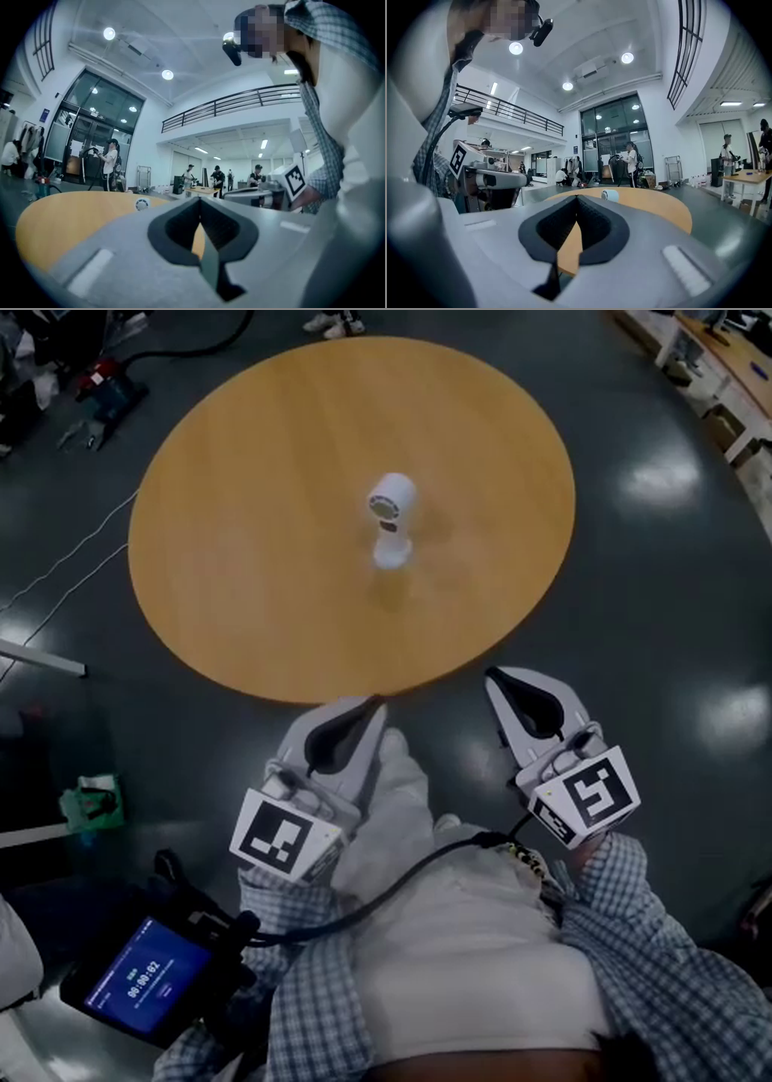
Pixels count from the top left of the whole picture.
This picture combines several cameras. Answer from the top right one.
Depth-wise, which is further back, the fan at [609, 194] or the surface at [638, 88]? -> The surface at [638, 88].
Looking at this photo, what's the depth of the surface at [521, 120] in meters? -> 2.17 m.
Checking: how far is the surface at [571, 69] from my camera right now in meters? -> 2.10 m.
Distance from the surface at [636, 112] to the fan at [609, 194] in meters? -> 3.15 m.
